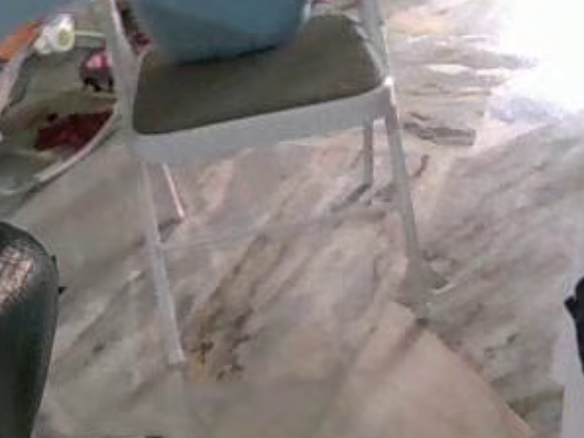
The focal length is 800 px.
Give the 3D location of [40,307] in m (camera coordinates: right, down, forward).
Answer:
(-0.030, 0.011, 0.093)

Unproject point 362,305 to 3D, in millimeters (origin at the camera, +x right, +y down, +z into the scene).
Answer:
(117, 145, 1324)

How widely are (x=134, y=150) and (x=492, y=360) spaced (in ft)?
2.022

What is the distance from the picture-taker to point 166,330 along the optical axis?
1247 mm

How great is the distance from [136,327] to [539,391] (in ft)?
2.157

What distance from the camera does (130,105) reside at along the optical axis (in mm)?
1105

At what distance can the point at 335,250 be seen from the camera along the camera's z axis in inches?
56.98

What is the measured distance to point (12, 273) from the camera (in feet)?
0.286

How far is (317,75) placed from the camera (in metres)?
1.092

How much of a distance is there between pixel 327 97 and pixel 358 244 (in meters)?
0.469

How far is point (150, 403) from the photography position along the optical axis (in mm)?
1203

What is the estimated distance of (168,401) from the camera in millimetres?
1202

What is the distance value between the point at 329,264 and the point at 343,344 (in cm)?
20.3

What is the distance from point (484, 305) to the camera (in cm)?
129.5

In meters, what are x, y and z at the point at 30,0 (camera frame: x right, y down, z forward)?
(-0.221, -0.184, 0.657)

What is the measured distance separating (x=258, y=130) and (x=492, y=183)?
0.683 m

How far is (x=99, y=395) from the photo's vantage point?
48.28 inches
